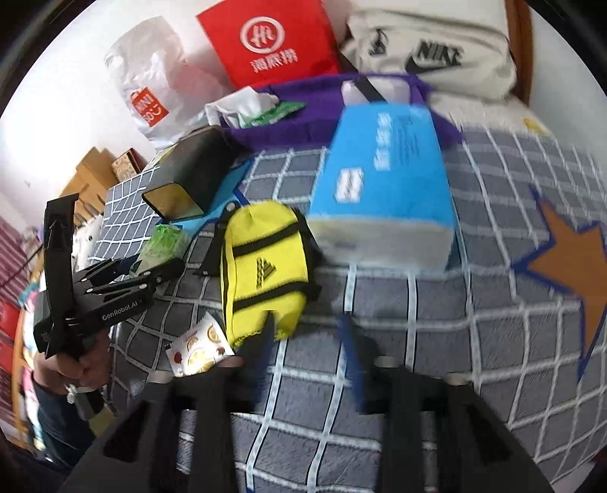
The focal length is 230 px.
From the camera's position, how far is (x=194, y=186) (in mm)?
234

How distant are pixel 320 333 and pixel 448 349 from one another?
0.085 metres

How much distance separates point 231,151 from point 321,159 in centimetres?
13.7

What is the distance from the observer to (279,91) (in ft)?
1.251

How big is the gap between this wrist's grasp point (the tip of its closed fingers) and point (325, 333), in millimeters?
28

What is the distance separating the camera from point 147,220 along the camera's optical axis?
0.294 m

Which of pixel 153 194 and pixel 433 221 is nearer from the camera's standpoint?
pixel 433 221

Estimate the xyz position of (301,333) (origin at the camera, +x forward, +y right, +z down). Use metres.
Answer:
(0.156, -0.005, 0.052)

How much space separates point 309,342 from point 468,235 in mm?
147

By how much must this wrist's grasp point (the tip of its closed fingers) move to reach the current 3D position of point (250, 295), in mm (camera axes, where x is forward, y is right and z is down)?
(28, -41, -10)

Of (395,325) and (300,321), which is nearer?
(395,325)

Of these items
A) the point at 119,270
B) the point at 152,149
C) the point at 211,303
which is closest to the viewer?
the point at 211,303

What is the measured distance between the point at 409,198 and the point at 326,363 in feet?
0.372

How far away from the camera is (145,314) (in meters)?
0.204

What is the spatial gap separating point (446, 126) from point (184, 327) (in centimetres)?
34.7

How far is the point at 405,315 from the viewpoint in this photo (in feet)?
0.459

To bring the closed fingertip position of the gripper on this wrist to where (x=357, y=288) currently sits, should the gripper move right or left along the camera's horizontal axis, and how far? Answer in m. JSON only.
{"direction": "right", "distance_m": 0.033}

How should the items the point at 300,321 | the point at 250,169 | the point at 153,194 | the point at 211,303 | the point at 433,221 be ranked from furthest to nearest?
the point at 250,169
the point at 153,194
the point at 211,303
the point at 300,321
the point at 433,221

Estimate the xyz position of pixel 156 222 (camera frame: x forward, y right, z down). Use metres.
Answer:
(0.285, -0.221, -0.052)

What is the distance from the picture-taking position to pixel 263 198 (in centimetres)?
23.9

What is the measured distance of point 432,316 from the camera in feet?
0.438

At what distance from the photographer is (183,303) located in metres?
0.195

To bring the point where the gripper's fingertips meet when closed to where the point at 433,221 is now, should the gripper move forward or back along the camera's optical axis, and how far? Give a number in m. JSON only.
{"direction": "back", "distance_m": 0.018}

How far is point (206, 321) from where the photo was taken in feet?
0.582

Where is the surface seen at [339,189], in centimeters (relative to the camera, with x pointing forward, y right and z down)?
(13.7, 1.9, -4.1)

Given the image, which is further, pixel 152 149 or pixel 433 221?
pixel 152 149

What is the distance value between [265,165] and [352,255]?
181mm
